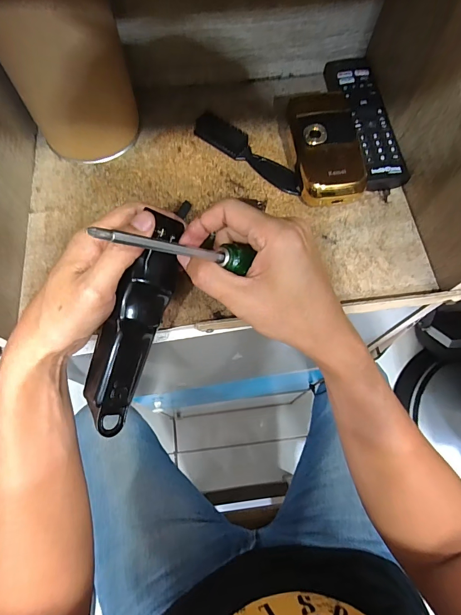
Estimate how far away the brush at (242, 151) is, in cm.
37.5
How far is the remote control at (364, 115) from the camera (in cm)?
38.4
